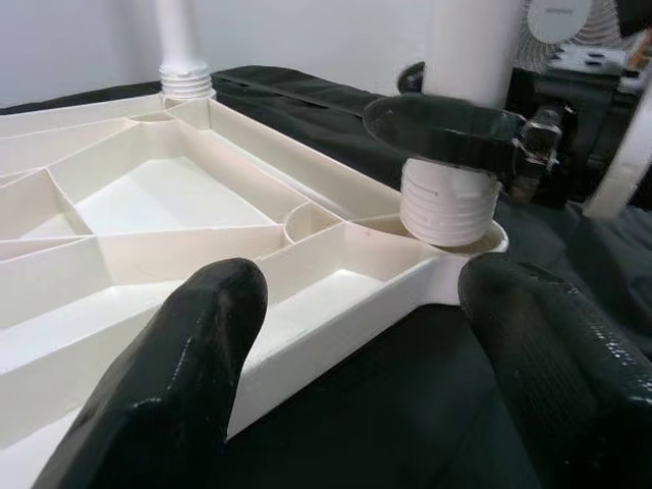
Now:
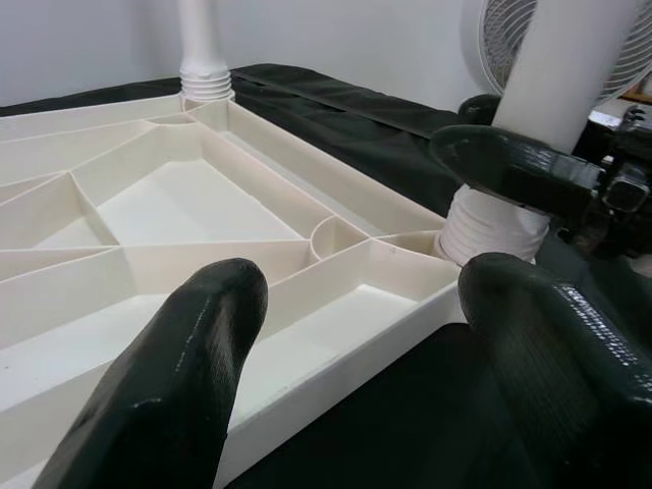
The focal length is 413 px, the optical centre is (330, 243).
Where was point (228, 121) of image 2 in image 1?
[210, 120]
